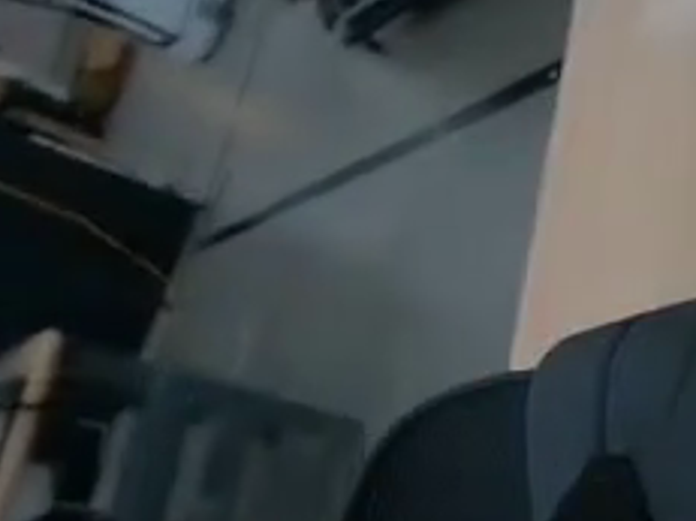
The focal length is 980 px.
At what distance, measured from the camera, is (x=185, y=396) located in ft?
8.911

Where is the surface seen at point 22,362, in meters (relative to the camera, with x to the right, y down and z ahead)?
(-0.780, 0.260, 2.614)

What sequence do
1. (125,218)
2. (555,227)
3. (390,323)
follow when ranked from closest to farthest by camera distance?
(555,227) < (390,323) < (125,218)

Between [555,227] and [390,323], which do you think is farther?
[390,323]

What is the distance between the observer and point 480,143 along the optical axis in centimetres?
270.4

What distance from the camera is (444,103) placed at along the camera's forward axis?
3011 mm

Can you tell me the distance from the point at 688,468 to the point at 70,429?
102.19 inches

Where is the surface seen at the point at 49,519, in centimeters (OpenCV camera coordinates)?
(-72.1, 64.7, 257.7)

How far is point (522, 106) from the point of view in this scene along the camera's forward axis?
2.565 meters

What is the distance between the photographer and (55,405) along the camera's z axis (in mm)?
2506

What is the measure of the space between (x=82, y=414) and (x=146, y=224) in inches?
78.74

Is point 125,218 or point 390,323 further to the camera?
point 125,218

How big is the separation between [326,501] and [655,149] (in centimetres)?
256.5

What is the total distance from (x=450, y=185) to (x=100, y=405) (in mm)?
1075

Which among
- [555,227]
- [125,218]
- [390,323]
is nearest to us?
[555,227]

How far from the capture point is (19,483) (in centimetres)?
244.4

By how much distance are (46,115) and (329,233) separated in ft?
5.350

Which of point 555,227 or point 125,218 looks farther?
point 125,218

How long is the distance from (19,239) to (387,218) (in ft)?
6.138

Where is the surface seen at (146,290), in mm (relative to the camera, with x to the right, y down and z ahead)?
(-816, 137, 4376)

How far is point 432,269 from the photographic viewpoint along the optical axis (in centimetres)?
267.9

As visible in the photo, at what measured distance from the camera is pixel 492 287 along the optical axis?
93.43 inches

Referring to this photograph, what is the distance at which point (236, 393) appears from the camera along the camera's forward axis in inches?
110.43
